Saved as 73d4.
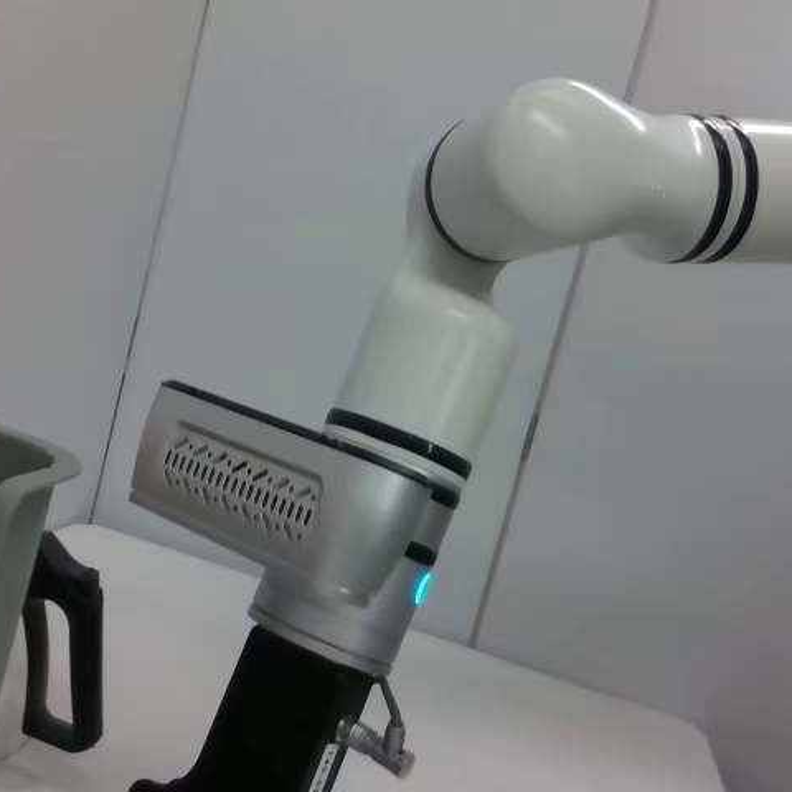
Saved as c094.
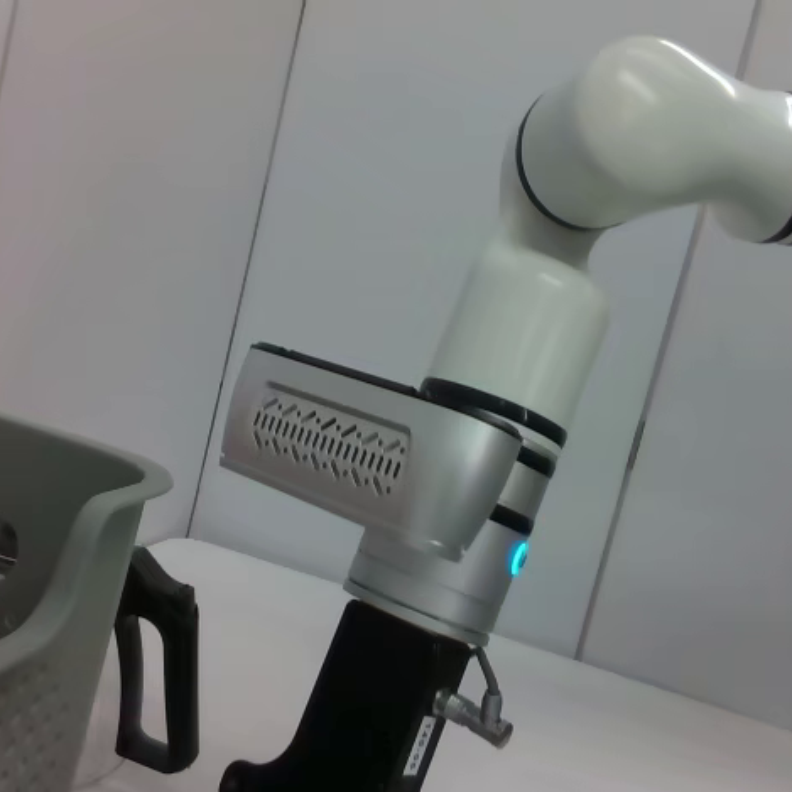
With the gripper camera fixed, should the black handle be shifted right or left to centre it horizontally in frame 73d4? Right.
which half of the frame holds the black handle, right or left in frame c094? Left.
